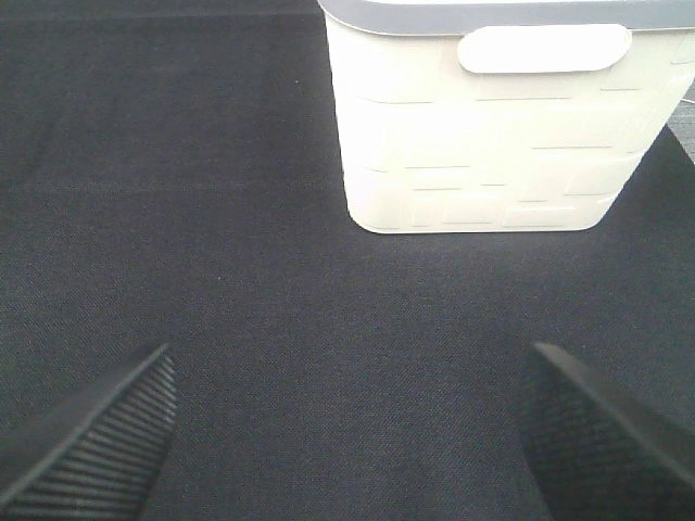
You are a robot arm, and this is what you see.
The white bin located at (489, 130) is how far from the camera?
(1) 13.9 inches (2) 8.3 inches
(1) 13.9 inches
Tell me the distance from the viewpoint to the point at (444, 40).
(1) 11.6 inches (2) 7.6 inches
(1) 11.6 inches
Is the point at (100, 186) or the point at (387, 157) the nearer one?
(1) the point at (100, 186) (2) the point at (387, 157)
(2) the point at (387, 157)
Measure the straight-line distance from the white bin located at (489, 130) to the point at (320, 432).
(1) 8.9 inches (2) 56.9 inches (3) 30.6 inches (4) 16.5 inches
(1) 8.9 inches
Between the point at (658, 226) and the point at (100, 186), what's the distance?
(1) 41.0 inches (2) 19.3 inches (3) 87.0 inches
(2) 19.3 inches
